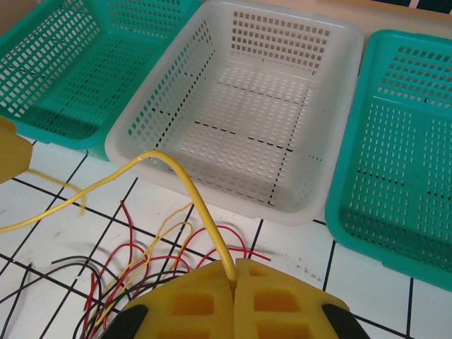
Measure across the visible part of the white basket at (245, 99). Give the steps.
True size ≈ 26.5 cm
Opposite edges: (145, 79), (343, 131)
Size in the image = √((343 - 145)² + (131 - 79)²) = 205 px
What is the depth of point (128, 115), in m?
0.354
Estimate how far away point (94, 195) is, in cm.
41.6
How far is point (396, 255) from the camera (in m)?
0.258
